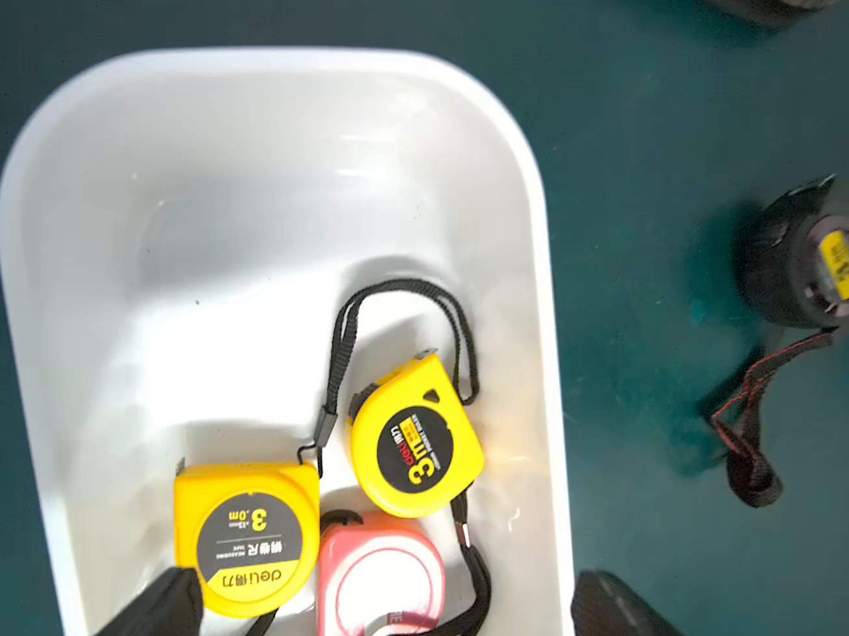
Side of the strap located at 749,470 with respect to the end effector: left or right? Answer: Right
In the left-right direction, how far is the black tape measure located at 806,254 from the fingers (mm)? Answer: Right 202 mm
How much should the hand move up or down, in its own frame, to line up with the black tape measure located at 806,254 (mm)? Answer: Up 32 mm
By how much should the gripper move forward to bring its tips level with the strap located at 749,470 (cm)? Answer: 12.4 cm
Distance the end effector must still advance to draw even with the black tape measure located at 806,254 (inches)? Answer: 5.7 in
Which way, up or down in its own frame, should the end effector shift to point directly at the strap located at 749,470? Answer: Down
